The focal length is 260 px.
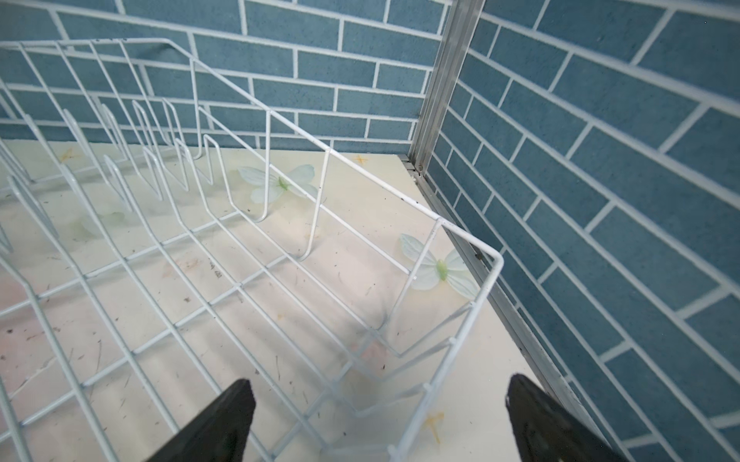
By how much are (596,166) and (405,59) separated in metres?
0.315

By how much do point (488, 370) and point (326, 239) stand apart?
20.9 centimetres

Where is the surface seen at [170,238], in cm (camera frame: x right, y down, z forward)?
(-20.9, -0.3, 26.4)

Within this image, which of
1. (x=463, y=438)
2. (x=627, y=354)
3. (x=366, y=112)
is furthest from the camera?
(x=366, y=112)

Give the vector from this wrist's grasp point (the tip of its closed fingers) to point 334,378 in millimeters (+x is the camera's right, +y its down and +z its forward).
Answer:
(-33, 52, 116)

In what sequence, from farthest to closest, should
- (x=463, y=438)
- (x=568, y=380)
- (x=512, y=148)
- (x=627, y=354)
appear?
1. (x=512, y=148)
2. (x=568, y=380)
3. (x=627, y=354)
4. (x=463, y=438)

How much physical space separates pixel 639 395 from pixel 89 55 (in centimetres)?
67.2

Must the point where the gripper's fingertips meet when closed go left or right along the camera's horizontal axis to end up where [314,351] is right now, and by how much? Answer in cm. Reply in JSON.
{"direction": "left", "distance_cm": 5.1}

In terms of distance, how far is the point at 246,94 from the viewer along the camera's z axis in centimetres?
24.3

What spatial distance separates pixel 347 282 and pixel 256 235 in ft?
0.379

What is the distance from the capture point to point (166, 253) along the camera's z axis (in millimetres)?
251

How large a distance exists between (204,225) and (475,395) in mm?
315

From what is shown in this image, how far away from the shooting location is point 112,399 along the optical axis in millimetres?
174

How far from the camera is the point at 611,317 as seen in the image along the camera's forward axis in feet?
0.823

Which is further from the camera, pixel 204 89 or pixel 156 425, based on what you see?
pixel 204 89

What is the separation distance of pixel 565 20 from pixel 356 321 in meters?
0.359

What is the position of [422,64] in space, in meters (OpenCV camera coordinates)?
(0.077, -0.278, 0.435)

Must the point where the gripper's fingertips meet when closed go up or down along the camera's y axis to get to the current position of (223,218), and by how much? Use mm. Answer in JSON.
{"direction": "up", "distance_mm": 75}

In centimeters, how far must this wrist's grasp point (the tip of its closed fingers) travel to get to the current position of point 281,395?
13.3

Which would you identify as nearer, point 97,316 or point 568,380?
point 97,316

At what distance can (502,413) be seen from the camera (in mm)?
218

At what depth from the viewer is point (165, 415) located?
17.2 centimetres

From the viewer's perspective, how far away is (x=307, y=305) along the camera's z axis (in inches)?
9.77

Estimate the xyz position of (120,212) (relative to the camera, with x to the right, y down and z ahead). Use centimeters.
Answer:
(-27.1, -3.0, 27.6)

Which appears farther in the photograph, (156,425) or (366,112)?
(366,112)

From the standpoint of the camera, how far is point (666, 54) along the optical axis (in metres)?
0.204

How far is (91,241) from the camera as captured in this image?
248 mm
